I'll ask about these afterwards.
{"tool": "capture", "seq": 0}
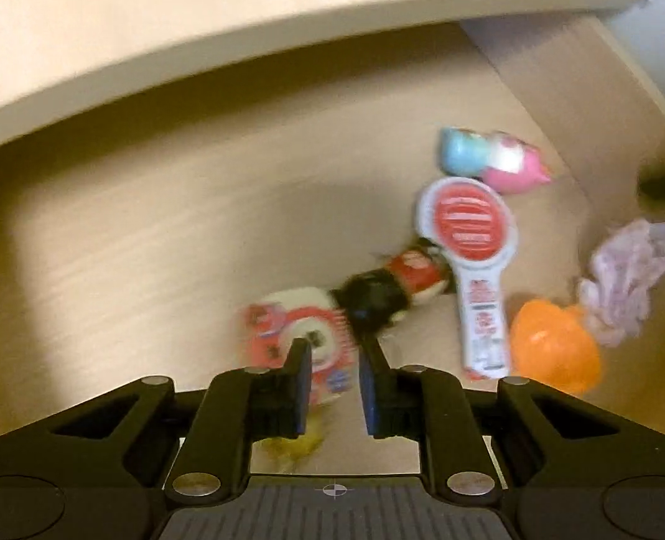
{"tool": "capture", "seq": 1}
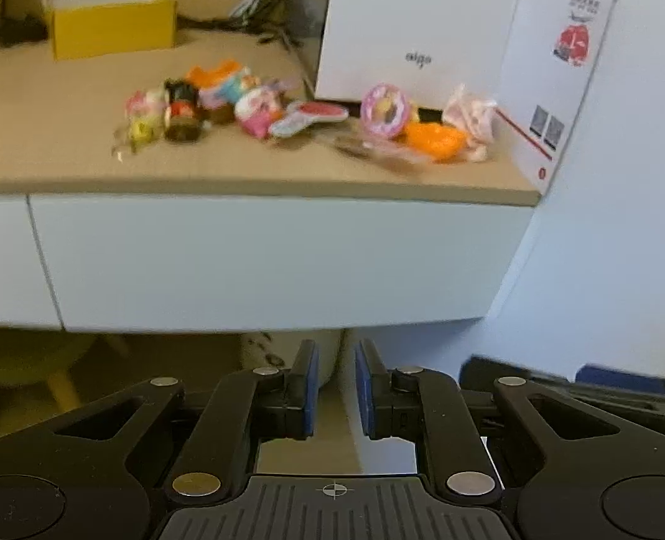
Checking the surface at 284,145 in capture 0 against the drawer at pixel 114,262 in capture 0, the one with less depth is the drawer at pixel 114,262 in capture 0.
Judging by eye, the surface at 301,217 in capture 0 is 26.9 centimetres from the camera.
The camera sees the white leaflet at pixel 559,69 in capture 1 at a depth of 39.9 centimetres.
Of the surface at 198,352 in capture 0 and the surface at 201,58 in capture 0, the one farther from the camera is the surface at 198,352 in capture 0.
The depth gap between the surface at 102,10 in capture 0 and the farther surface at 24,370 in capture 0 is 6.7 centimetres.
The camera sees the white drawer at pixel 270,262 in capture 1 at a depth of 44.0 centimetres.
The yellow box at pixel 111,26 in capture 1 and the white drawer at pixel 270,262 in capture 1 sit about 49.2 centimetres from each other.
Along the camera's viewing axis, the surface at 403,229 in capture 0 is 28.0 centimetres out.
